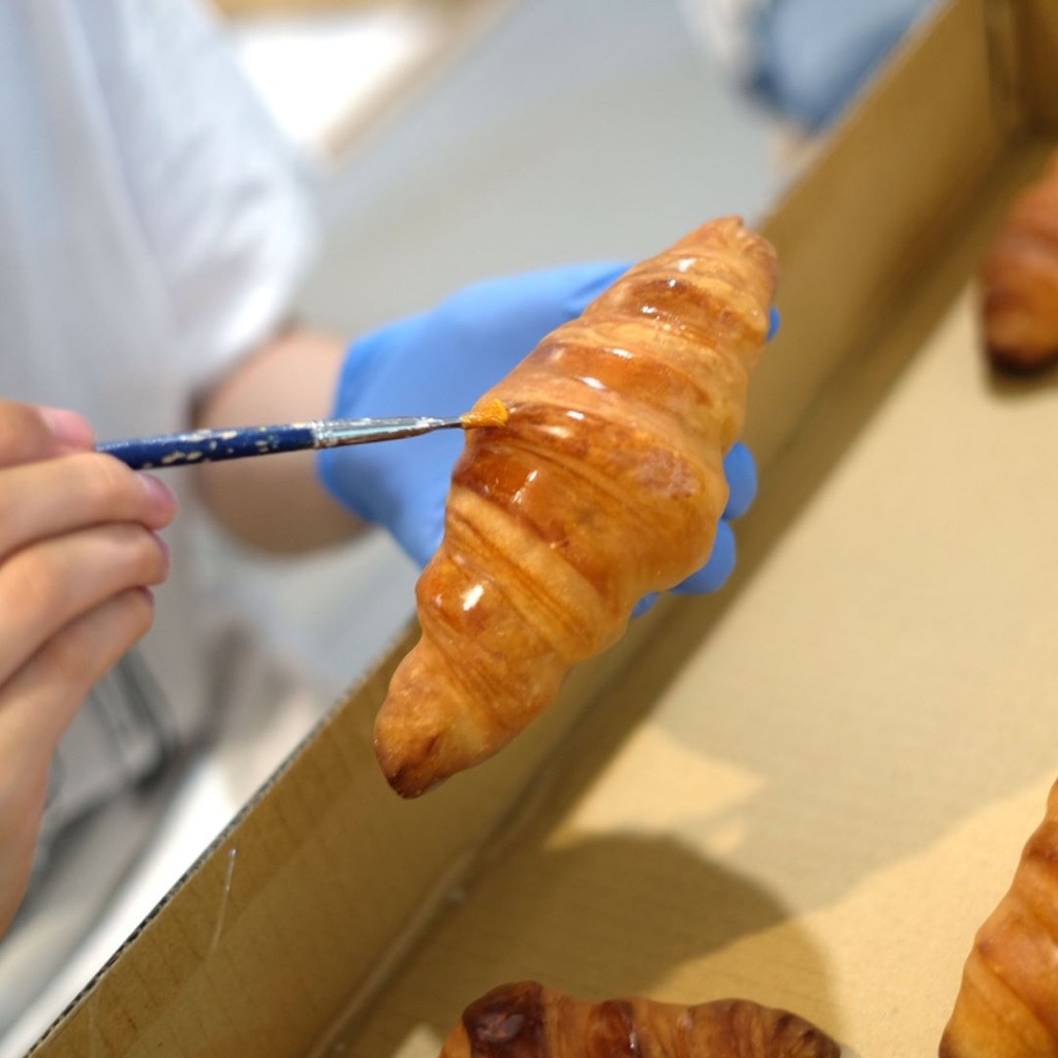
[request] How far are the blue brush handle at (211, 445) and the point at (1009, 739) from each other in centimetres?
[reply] ~22.2 cm
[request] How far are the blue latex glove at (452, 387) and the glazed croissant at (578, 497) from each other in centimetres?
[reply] ~12.6 cm
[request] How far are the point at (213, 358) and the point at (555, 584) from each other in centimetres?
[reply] ~32.4 cm
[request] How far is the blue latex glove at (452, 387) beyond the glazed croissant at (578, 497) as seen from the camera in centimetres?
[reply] ~11.7 cm
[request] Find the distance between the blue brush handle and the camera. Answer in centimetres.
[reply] ~44.8 cm
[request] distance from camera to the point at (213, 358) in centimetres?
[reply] ~70.1 cm
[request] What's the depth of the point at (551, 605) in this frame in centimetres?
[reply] ~41.0 cm
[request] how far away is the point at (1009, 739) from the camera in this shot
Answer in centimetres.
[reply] ~49.5 cm
